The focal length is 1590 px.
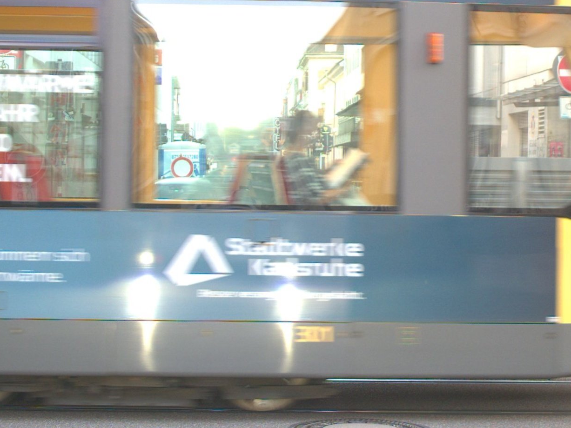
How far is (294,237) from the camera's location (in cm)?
948

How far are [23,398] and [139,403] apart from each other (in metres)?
0.73

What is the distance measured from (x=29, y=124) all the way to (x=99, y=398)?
1.77m

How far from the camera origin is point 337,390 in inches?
392

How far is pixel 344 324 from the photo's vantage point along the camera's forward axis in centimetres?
946

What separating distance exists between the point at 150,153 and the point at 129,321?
997mm

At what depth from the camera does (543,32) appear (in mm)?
11760

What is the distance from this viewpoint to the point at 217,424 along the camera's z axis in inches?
375

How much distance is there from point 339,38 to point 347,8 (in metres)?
2.32

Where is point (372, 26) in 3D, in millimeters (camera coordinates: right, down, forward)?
(646, -1372, 11744)

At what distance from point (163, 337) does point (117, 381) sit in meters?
0.60

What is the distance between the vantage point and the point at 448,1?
31.3 feet

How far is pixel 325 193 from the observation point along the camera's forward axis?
959 cm

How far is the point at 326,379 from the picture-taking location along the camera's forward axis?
9.47 metres

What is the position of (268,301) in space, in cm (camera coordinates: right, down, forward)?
(-10, 52, 948)

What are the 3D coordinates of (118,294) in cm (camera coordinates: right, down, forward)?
(-99, 47, 946)

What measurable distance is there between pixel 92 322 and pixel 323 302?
1374 mm

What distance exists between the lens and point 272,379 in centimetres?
952
